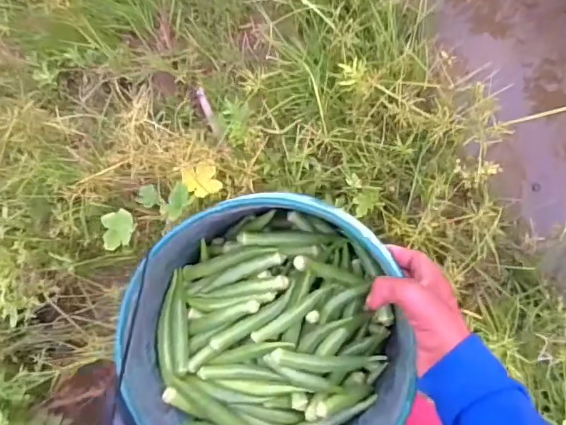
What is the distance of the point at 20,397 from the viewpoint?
1228 mm

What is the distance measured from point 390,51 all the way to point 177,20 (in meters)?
0.558

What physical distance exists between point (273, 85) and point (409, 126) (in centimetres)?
32.4

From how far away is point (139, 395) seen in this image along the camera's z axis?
1.635ft

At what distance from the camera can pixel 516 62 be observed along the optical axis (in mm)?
1448

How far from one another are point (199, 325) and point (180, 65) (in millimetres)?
867

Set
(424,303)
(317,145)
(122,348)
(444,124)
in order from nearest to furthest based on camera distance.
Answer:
(424,303) → (122,348) → (444,124) → (317,145)

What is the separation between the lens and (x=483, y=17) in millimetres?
1456

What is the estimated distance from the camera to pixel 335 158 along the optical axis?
107.0 centimetres

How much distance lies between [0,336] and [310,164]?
89.6 cm

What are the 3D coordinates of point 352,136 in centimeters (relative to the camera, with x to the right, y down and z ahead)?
(14.5, -15.6, 101.3)

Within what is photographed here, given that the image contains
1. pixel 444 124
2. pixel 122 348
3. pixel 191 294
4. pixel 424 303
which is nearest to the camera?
pixel 424 303

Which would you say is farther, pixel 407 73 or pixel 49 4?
pixel 49 4

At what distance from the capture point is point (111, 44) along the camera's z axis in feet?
4.347

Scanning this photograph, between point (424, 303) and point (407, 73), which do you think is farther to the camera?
point (407, 73)

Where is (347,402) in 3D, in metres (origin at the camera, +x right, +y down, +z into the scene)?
(0.072, 0.210, 0.542)

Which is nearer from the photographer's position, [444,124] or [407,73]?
[444,124]

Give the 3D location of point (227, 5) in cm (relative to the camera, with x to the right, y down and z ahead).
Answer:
(-14.6, -54.4, 129.6)

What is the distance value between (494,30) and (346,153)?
0.781 meters

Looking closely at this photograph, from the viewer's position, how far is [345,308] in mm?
569

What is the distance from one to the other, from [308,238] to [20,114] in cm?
85.7

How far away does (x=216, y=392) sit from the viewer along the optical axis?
1.790ft

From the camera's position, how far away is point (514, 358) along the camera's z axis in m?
0.789
